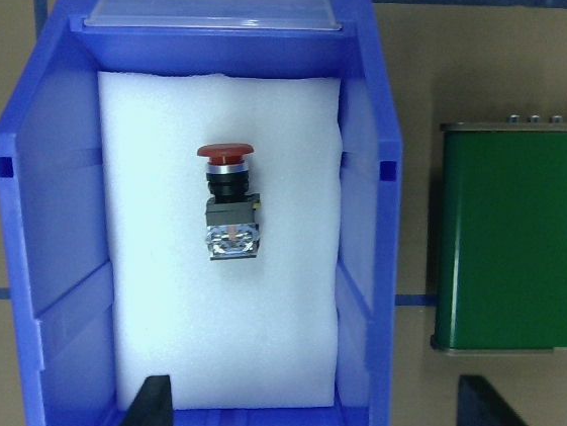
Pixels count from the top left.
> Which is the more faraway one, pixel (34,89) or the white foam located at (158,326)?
The white foam located at (158,326)
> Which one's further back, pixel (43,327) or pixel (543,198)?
Pixel (543,198)
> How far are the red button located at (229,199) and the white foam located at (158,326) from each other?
12.1 centimeters
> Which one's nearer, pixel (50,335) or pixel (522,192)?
Pixel (50,335)
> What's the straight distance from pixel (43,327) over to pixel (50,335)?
0.9 centimeters
